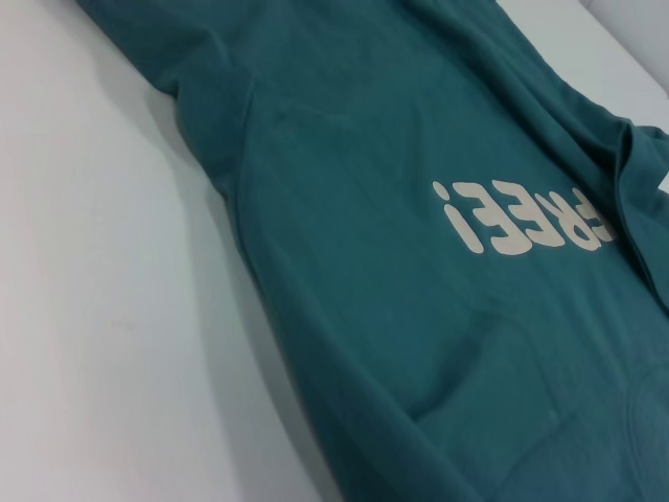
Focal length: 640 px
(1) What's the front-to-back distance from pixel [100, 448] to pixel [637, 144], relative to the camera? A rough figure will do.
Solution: 26 centimetres
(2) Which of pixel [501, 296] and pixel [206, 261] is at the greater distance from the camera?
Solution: pixel [501, 296]
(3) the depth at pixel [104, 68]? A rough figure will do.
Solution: 28 centimetres
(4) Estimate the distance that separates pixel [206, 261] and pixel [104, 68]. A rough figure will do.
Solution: 11 centimetres
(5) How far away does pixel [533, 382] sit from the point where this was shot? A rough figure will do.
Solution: 28 centimetres
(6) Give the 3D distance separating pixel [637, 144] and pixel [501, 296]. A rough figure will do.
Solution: 20 centimetres
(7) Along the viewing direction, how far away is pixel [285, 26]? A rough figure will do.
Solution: 39 centimetres
